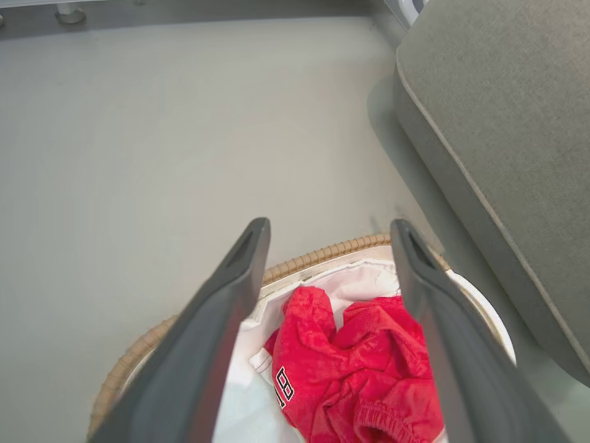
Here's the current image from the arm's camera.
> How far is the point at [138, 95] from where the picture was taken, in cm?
The estimated depth of the point at [138, 95] from the camera is 42.7 cm.
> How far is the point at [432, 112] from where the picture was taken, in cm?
The estimated depth of the point at [432, 112] from the camera is 37.7 cm.
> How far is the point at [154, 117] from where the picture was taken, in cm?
The estimated depth of the point at [154, 117] from the camera is 42.1 cm.
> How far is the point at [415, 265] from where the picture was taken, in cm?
The estimated depth of the point at [415, 265] from the camera is 8.3 cm.
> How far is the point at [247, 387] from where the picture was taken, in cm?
The estimated depth of the point at [247, 387] from the camera is 28.3 cm.
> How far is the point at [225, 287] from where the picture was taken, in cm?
The estimated depth of the point at [225, 287] from the camera is 8.0 cm.
